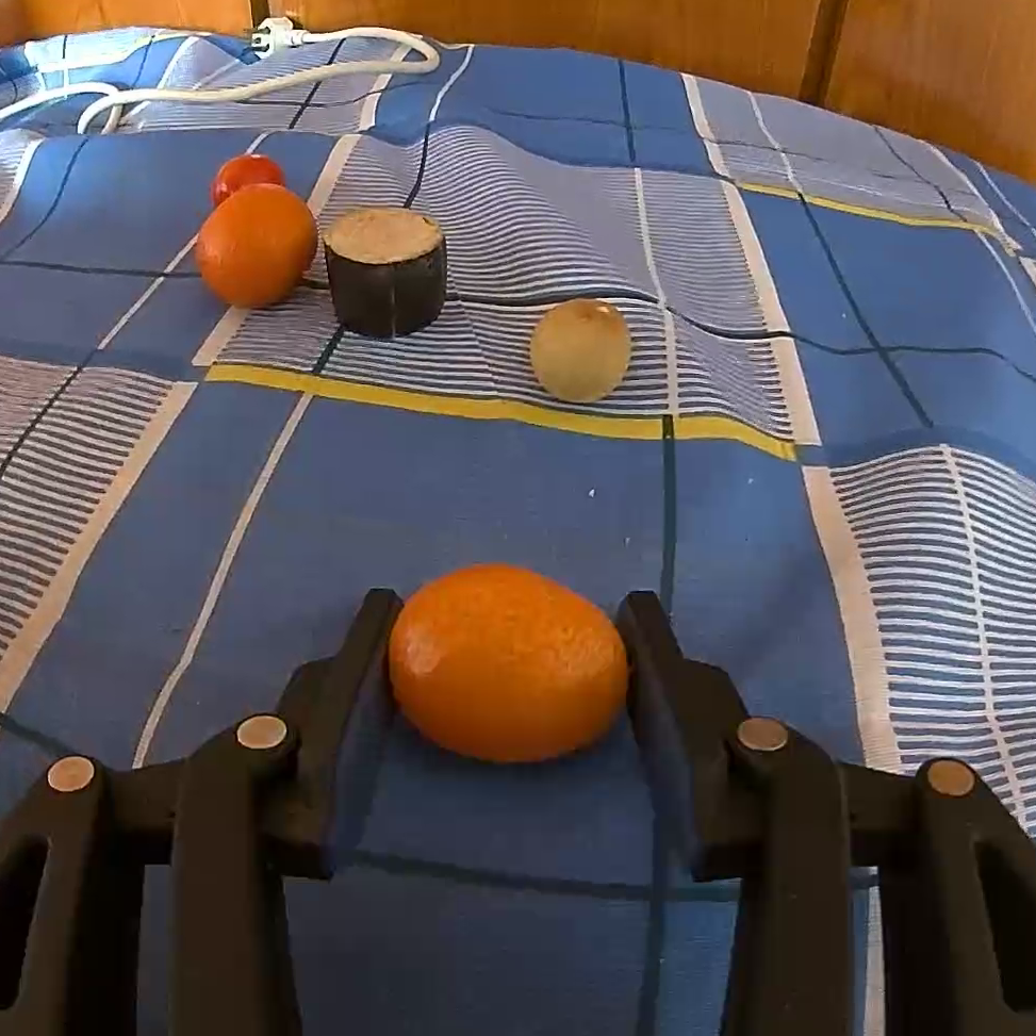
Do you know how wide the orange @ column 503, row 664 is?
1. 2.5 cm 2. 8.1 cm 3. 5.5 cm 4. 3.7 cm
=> 4
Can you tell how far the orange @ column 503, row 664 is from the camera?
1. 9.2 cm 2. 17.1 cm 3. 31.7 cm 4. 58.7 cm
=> 1
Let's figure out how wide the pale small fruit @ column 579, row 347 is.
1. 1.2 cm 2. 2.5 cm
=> 2
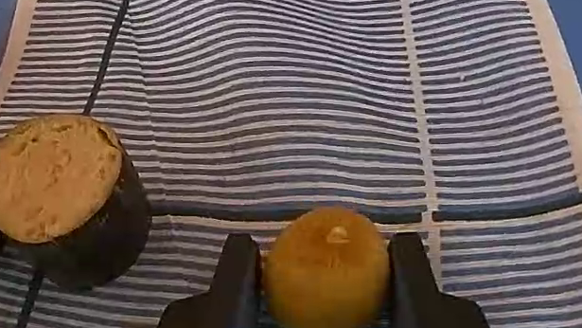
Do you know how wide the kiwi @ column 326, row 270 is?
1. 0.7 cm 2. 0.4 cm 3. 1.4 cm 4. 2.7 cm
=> 4
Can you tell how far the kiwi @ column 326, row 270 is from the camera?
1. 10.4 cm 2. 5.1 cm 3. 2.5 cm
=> 1
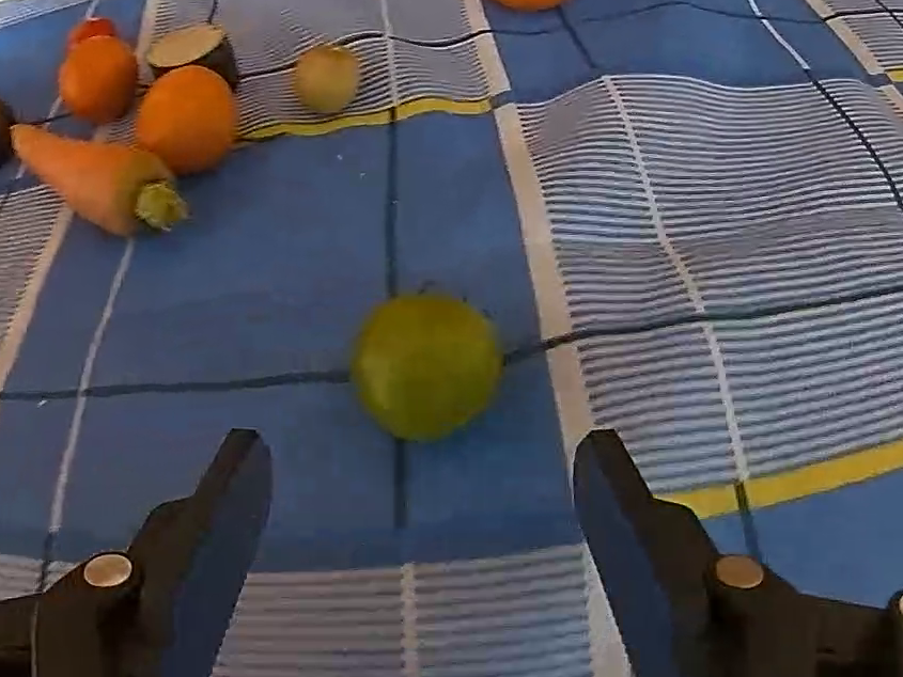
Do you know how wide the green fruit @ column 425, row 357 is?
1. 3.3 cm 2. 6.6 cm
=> 1
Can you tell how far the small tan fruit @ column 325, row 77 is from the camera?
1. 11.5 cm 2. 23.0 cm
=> 2
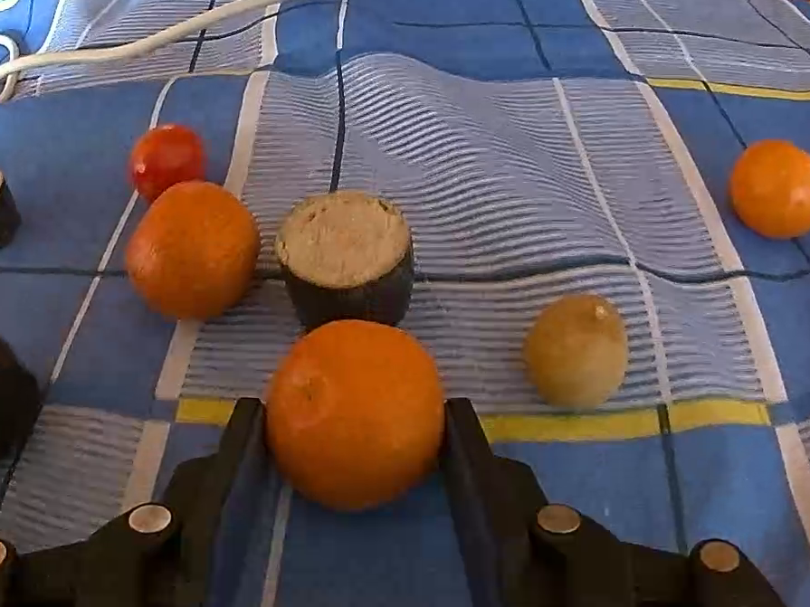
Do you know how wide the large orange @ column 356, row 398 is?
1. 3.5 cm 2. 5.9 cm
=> 1
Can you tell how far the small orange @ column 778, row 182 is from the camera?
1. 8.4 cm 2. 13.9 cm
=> 2
